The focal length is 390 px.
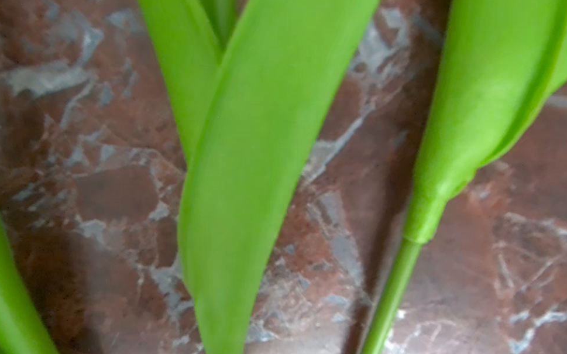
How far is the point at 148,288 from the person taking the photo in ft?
0.323

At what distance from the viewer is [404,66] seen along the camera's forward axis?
0.097 m

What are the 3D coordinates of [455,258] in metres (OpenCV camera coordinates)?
(0.043, 0.020, 0.107)

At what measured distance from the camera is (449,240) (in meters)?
0.106

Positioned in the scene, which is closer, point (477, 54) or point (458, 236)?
point (477, 54)

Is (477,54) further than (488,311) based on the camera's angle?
No

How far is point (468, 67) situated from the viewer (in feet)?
0.282

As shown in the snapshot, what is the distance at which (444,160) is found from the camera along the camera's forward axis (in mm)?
91

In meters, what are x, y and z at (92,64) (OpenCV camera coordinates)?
(-0.046, -0.025, 0.088)

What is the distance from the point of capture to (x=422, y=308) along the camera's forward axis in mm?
108

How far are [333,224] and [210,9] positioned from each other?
0.056 metres

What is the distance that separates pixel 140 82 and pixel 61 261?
0.157ft

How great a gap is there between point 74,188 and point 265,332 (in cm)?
6.1

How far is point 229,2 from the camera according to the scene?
8.6cm

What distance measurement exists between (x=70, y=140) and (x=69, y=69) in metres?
0.016

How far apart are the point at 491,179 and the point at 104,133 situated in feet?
0.313

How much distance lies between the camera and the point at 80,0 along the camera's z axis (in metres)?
0.086

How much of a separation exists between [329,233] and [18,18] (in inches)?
3.49

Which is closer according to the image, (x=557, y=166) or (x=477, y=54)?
(x=477, y=54)

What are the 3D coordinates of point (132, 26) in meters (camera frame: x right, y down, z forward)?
(-0.035, -0.033, 0.088)

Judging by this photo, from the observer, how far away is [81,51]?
0.287ft
